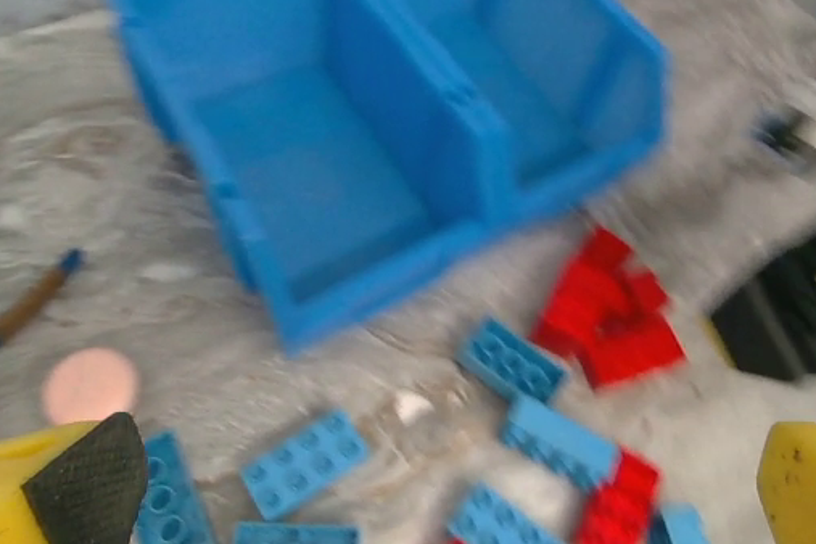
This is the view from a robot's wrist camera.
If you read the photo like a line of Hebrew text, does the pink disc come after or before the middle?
after
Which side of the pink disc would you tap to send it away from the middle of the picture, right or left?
right
